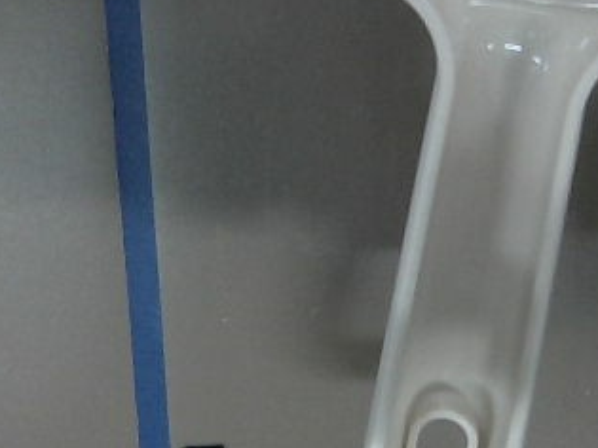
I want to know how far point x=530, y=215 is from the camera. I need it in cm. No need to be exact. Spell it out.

eighteen centimetres

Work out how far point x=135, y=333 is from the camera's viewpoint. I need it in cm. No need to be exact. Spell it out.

twenty-seven centimetres

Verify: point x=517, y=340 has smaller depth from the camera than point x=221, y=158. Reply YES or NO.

YES

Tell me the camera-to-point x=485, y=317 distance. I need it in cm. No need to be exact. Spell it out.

eighteen centimetres

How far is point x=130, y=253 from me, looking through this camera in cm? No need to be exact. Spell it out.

twenty-seven centimetres

